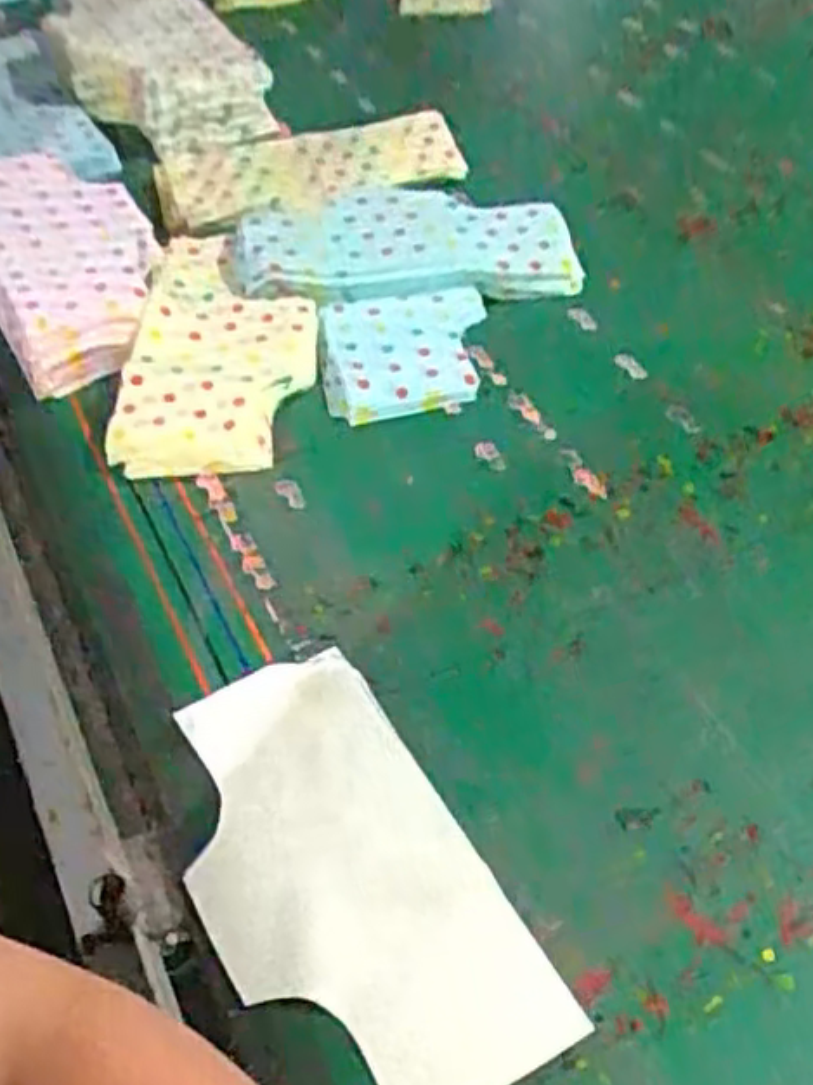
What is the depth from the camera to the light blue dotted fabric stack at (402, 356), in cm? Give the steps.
Edge pixels: (319, 317), (486, 317)
Real size across the line of sight: about 14.1 cm
Size in the image = 486 - 319 = 167 px
Focal length: about 1060 px
Distance = focal length * real size / size in the image = 1060 * 14.1 / 167 = 89.5 cm
